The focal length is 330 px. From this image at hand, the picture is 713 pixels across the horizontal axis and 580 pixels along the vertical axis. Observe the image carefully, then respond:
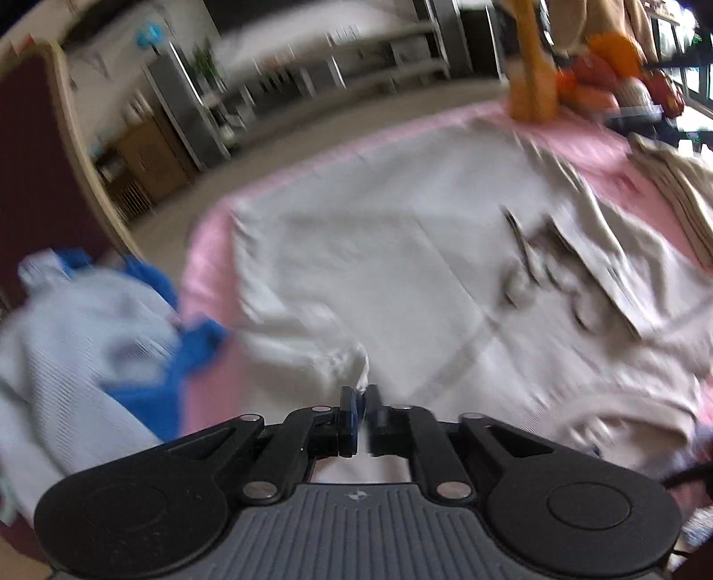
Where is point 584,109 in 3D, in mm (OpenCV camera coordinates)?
(365, -329, 367)

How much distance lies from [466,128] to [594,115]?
0.747 ft

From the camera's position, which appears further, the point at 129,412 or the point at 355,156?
the point at 355,156

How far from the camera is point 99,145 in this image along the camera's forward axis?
64.44 inches

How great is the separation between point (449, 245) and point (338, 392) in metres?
0.164

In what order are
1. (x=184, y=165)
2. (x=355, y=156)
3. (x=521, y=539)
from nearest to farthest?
(x=521, y=539) → (x=355, y=156) → (x=184, y=165)

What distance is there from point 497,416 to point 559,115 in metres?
0.530

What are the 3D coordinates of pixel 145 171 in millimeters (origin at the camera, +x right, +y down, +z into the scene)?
(-1422, -926, 1709)

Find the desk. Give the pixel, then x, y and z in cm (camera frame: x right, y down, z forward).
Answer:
[203,250], at (-23.0, -8.9, 44.0)

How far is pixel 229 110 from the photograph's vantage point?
6.010ft

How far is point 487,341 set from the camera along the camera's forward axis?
0.714 feet

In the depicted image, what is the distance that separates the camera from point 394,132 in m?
0.512

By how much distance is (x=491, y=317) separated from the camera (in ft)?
0.752

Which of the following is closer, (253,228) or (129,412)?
(129,412)

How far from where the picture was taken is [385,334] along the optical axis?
24.8 centimetres

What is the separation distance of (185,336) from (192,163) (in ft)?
7.181

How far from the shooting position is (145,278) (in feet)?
1.242

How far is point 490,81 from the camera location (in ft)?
5.776

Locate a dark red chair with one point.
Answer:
(36, 147)

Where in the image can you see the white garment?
(401, 268)
